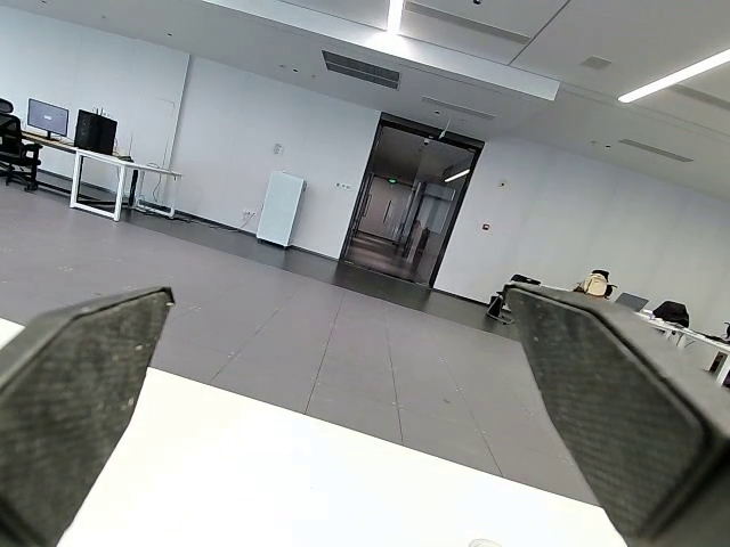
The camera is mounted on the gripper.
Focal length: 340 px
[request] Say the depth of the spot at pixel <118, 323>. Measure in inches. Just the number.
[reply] 2.9
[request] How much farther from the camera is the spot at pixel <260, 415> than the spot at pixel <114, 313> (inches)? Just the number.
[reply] 14.2
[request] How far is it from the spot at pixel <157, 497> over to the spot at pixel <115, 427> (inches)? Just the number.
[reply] 11.3
